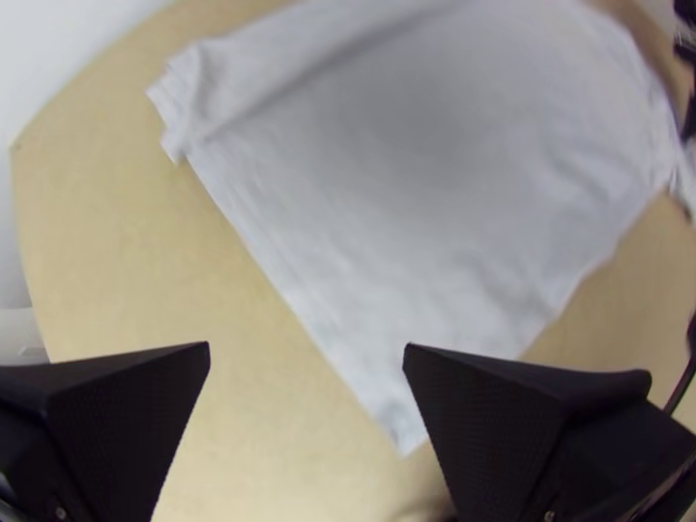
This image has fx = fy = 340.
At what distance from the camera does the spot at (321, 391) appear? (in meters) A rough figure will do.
approx. 0.22 meters
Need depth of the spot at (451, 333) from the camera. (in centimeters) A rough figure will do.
approx. 23 centimeters
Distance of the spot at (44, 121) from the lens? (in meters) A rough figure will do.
approx. 0.28 meters
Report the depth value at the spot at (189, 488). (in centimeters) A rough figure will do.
approx. 20 centimeters
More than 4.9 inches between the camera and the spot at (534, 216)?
yes
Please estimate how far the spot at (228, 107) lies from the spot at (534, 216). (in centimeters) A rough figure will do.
approx. 28 centimeters
